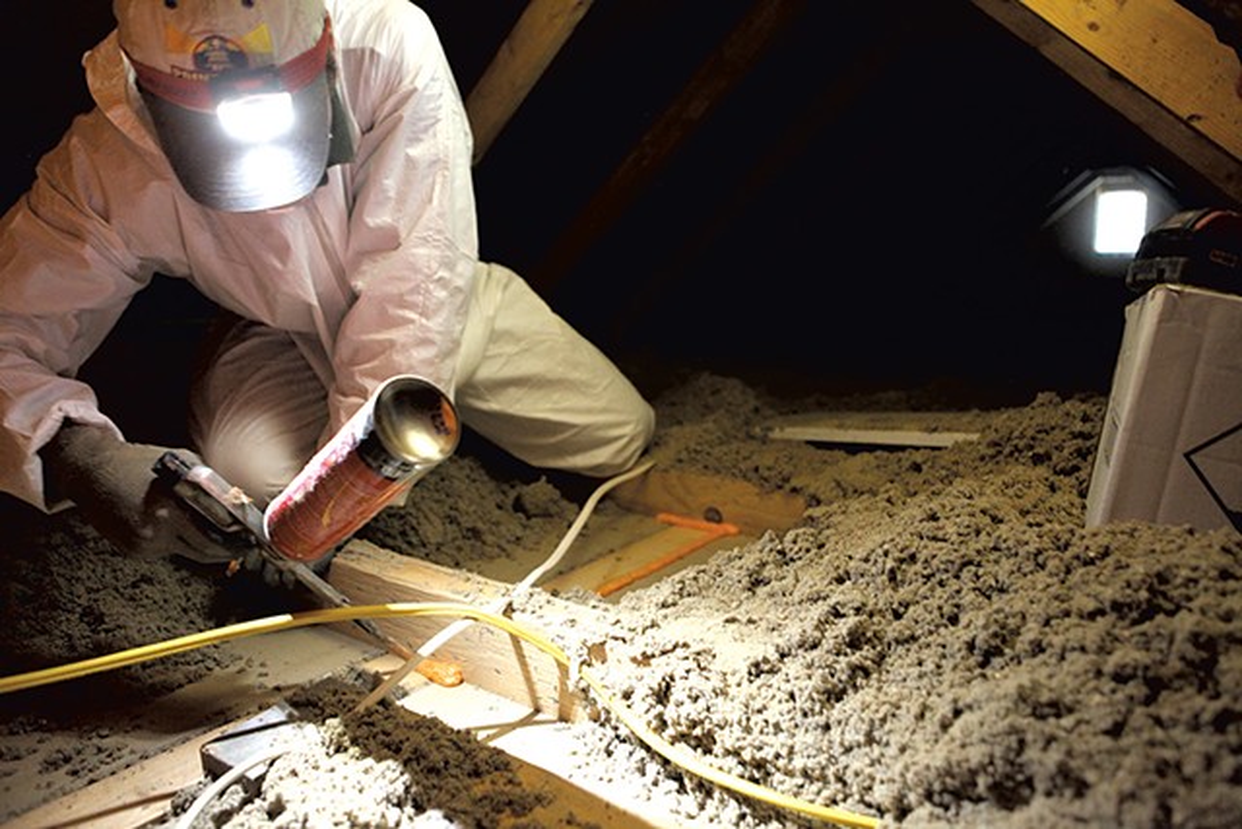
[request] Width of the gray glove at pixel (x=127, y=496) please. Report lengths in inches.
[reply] About 5.4 in
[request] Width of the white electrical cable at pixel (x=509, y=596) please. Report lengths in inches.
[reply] About 0.4 in
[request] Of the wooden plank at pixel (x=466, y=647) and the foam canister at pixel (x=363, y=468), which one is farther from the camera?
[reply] The wooden plank
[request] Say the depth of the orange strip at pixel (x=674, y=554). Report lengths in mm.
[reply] About 1846 mm
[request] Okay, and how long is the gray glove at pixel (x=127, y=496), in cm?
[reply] About 27.3 cm
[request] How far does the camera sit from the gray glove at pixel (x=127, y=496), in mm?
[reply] About 1483 mm
